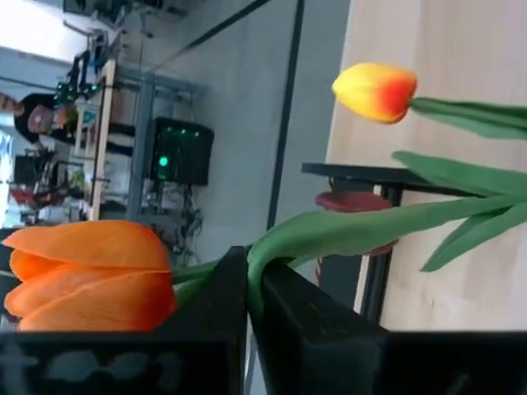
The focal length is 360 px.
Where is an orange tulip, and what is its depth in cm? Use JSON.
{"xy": [373, 88], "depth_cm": 20.2}
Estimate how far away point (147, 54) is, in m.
4.417
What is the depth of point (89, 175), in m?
2.780
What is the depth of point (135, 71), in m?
2.875
